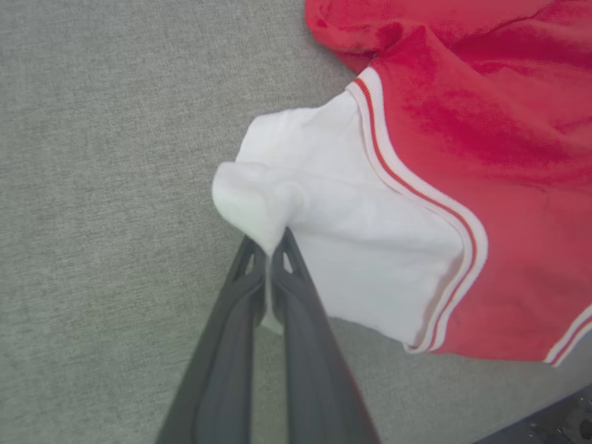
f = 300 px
Question: Which is nearer in depth, pixel (515, 388) or pixel (102, 97)?
Answer: Pixel (102, 97)

Question: I want to know how far pixel (312, 52) is from the camera.
Answer: 16.9 cm

Question: What's the distance to pixel (480, 110) from the camera position?
Answer: 15.9 cm

Question: distance from pixel (480, 110) to pixel (232, 108)?
Answer: 13.0 cm

Question: Camera distance of pixel (232, 108)?
Answer: 15.6 cm

